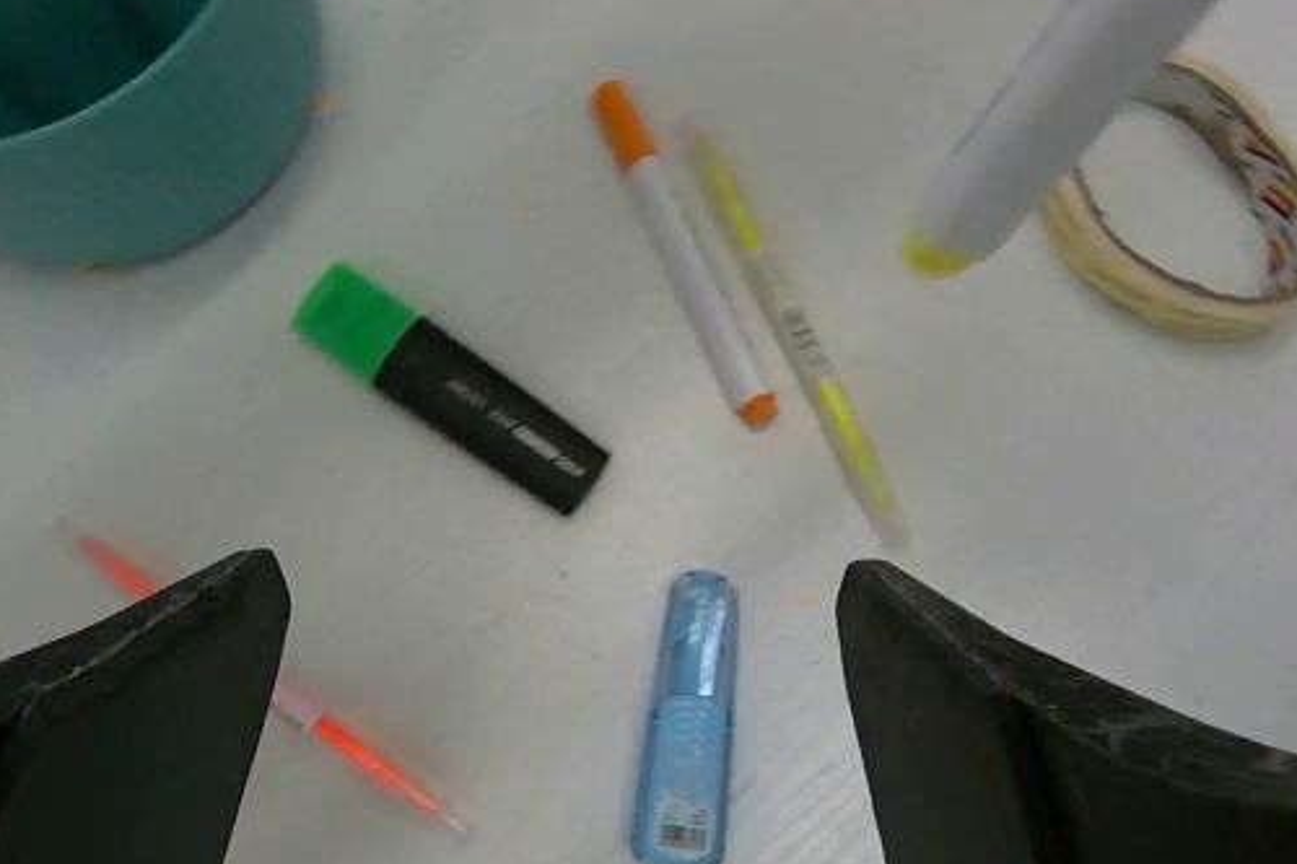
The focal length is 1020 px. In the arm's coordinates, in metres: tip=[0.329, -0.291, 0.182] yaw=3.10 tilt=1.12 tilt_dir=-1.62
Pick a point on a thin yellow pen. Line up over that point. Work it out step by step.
Thin yellow pen: pixel (776, 294)
Going straight down, the gripper lands at: (569, 649)
Error right in the image ≈ 0.064 m
Error up in the image ≈ 0.110 m
Image right, in the arm's axes = (cos(yaw), sin(yaw)) = (cos(3.10), sin(3.10)) = (-0.999, 0.042)
Image up, in the arm's axes = (-sin(yaw), cos(yaw)) = (-0.042, -0.999)
Move = error right * image right + error up * image up = 0.064 * (-0.999, 0.042) + 0.110 * (-0.042, -0.999) = (-0.069, -0.107) m
New position = tip + move = (0.329, -0.291) + (-0.069, -0.107) = (0.260, -0.398) m
Length of the move = sqrt((-0.069)^2 + (-0.107)^2) = 0.127 m
Already lined up (within 0.02 m)? 0.127 >= 0.02, so no
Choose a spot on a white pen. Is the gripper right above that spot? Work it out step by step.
White pen: pixel (696, 281)
Going straight down, the gripper lands at: (569, 649)
Error right in the image ≈ 0.039 m
Error up in the image ≈ 0.115 m
Image right, in the arm's axes = (cos(yaw), sin(yaw)) = (cos(3.10), sin(3.10)) = (-0.999, 0.042)
Image up, in the arm's axes = (-sin(yaw), cos(yaw)) = (-0.042, -0.999)
Move = error right * image right + error up * image up = 0.039 * (-0.999, 0.042) + 0.115 * (-0.042, -0.999) = (-0.044, -0.113) m
New position = tip + move = (0.329, -0.291) + (-0.044, -0.113) = (0.285, -0.404) m
Length of the move = sqrt((-0.044)^2 + (-0.113)^2) = 0.121 m
Lined up (within 0.02 m)? 0.121 >= 0.02, so no
